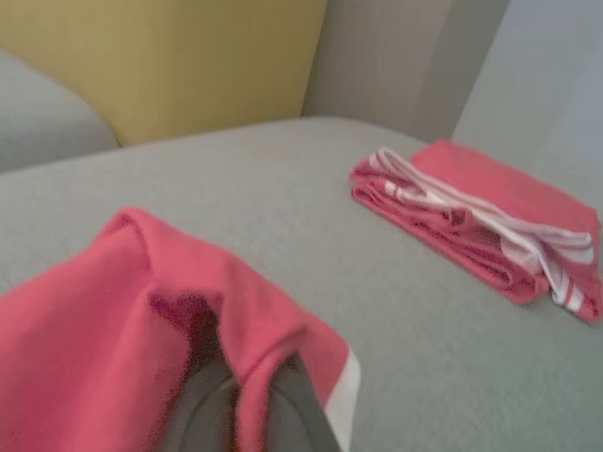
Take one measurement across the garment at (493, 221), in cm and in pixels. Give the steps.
Real size ≈ 19.0 cm
Edge pixels: (371, 155), (600, 280)
Size in pixels = sqrt((600 - 371)^2 + (280 - 155)^2) = 261 px
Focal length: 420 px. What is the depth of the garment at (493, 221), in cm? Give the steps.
Depth = focal length * real size / size in pixels = 420 * 19.0 / 261 = 30.6 cm
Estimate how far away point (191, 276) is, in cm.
9.0
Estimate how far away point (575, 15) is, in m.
0.664
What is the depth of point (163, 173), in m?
0.348
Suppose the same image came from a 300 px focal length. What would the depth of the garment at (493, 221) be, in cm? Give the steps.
Depth = focal length * real size / size in pixels = 300 * 19.0 / 261 = 21.8 cm
